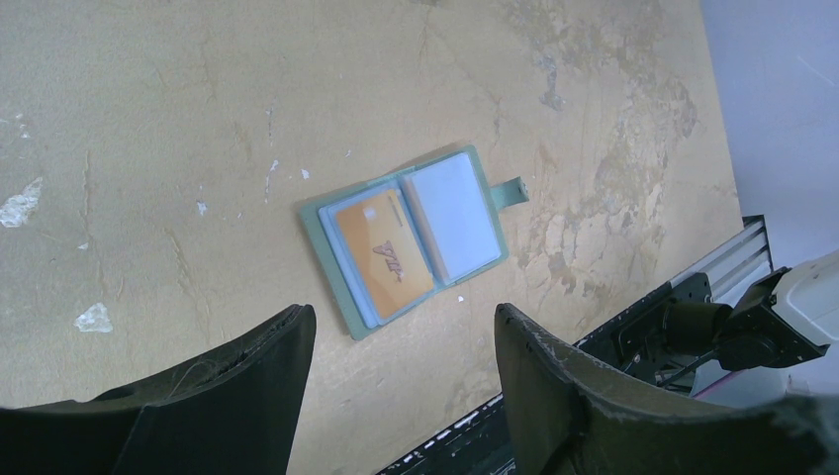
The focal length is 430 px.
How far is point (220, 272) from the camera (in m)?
0.271
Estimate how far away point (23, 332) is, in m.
0.222
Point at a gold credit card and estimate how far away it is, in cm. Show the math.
Location: (374, 225)
Edge pixels: (363, 201), (409, 303)
Span in pixels = √((409 - 363)² + (303 - 201)²) = 112 px
Real span ≈ 8.4 cm
Distance from the camera = focal length × real span / span in pixels = 430 × 8.4 / 112 = 32.2 cm
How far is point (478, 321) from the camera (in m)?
0.376
